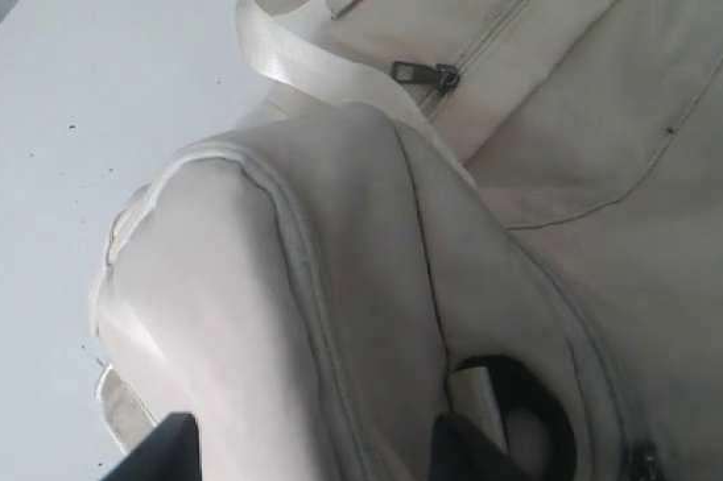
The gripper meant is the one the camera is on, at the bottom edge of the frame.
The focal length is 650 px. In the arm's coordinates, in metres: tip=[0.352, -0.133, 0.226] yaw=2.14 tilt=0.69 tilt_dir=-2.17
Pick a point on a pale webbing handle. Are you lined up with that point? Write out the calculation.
Pale webbing handle: pixel (285, 58)
Going straight down, the gripper lands at: (439, 463)
Offset right in the image: about -0.056 m
Offset up in the image: about 0.185 m
Image right, in the arm's axes = (cos(yaw), sin(yaw)) = (cos(2.14), sin(2.14)) = (-0.539, 0.842)
Image up, in the arm's axes = (-sin(yaw), cos(yaw)) = (-0.842, -0.539)
Move = offset right * image right + offset up * image up = -0.056 * (-0.539, 0.842) + 0.185 * (-0.842, -0.539) = (-0.126, -0.147) m
Target = tip + move = (0.352, -0.133) + (-0.126, -0.147) = (0.226, -0.280) m
Distance to move = sqrt((-0.126)^2 + (-0.147)^2) = 0.194 m
Lined up (within 0.02 m)? 0.194 >= 0.02, so no
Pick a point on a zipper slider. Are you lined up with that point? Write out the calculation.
Zipper slider: pixel (443, 75)
Going straight down, the gripper lands at: (439, 463)
Offset right in the image: about 0.014 m
Offset up in the image: about 0.182 m
Image right, in the arm's axes = (cos(yaw), sin(yaw)) = (cos(2.14), sin(2.14)) = (-0.539, 0.842)
Image up, in the arm's axes = (-sin(yaw), cos(yaw)) = (-0.842, -0.539)
Move = offset right * image right + offset up * image up = 0.014 * (-0.539, 0.842) + 0.182 * (-0.842, -0.539) = (-0.161, -0.086) m
Target = tip + move = (0.352, -0.133) + (-0.161, -0.086) = (0.191, -0.219) m
Distance to move = sqrt((-0.161)^2 + (-0.086)^2) = 0.183 m
Lined up (within 0.02 m)? 0.183 >= 0.02, so no
